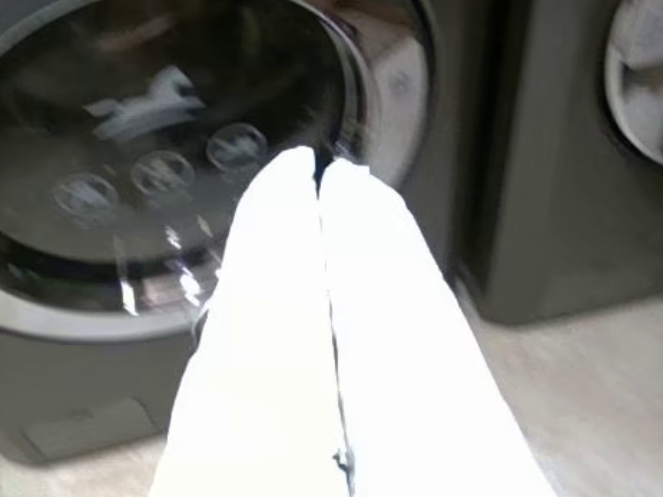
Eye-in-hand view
How far is the spot at (x=105, y=321) from where the picture was taken? I need it in mm. Number only.

1004

What distance is the spot at (x=229, y=16) from the camera at? I need it in mm. Number only.

756

What's the depth of the spot at (x=22, y=484) in this frame? I need it in mm. Number only.

1276

Can you tell me which is farther away, the spot at (x=228, y=109) or the spot at (x=540, y=122)?

spot at (x=540, y=122)

Find the distance between the spot at (x=587, y=56) and the camera. I need it in mm. Number only.

919

How far is the spot at (x=420, y=3) from me, looking through this camera? I need it in mm. Number only.

817

